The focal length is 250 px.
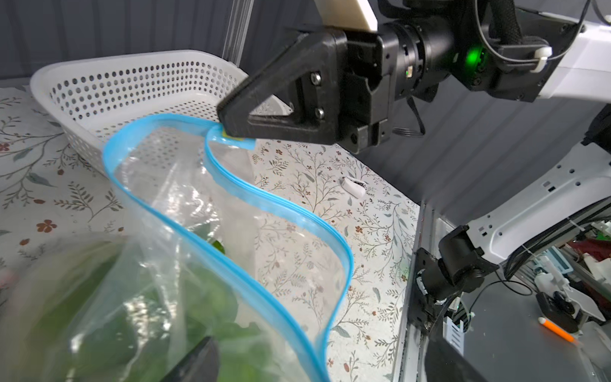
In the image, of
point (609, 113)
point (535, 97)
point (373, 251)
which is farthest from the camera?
point (373, 251)

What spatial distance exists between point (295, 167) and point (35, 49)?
1.549ft

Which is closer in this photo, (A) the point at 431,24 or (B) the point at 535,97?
(A) the point at 431,24

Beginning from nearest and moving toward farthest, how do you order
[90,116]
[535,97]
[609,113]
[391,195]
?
[535,97], [609,113], [90,116], [391,195]

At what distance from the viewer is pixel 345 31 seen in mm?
161

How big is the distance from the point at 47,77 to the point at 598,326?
120.5 cm

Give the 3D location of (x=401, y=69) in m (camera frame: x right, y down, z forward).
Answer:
(0.067, -0.079, 0.176)

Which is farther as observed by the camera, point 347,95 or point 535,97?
point 535,97

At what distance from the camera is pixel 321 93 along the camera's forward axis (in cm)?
16.4

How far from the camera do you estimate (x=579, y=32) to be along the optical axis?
0.196 metres

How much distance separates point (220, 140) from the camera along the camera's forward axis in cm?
16.1

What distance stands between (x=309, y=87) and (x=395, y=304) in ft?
1.340

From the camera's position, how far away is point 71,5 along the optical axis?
0.464 metres

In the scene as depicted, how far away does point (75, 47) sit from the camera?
500mm

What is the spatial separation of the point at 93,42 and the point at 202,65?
188 mm

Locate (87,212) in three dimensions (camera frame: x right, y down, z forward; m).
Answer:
(-0.276, 0.026, 0.341)

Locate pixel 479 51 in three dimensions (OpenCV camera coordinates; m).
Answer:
(0.132, -0.098, 0.188)

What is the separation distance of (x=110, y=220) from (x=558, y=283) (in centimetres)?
99.5

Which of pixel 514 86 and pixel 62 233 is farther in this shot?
pixel 62 233

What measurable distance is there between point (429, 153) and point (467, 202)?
170 mm

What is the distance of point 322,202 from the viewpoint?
0.550 m

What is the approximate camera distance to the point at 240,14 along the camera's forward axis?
2.499 feet

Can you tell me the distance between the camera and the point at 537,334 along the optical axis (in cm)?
55.9
